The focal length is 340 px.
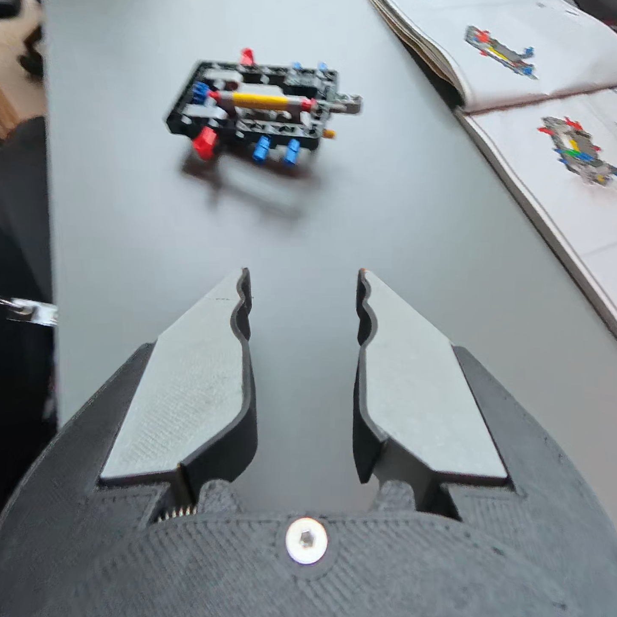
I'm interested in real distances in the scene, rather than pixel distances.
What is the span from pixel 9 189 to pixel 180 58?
194mm

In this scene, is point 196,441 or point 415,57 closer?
point 196,441

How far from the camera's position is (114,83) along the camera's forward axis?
0.221 m

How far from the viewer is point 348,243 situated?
0.201 meters

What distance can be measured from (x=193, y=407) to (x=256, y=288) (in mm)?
111

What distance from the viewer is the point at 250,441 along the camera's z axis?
0.257 ft

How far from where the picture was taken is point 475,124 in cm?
25.0

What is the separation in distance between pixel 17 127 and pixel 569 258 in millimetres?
504

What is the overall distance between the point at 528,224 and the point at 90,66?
0.308 m

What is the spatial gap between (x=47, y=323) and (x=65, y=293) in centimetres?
3.5

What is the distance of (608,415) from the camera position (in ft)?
0.604

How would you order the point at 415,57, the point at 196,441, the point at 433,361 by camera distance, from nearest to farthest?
the point at 196,441 → the point at 433,361 → the point at 415,57

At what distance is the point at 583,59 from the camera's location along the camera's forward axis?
290mm

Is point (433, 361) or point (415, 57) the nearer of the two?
point (433, 361)

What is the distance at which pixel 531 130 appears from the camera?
25.8cm

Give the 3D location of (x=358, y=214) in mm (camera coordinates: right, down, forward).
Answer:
(31, -57, 210)

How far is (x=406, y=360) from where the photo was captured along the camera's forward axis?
8.9 cm

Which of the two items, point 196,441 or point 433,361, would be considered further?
point 433,361

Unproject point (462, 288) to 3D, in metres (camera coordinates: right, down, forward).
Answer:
(0.089, -0.012, 0.201)

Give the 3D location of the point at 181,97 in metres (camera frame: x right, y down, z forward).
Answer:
(-0.073, -0.122, 0.196)

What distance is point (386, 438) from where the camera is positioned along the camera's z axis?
6.9 centimetres

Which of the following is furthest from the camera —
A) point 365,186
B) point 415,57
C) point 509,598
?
point 415,57

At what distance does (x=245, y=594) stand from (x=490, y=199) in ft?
0.832
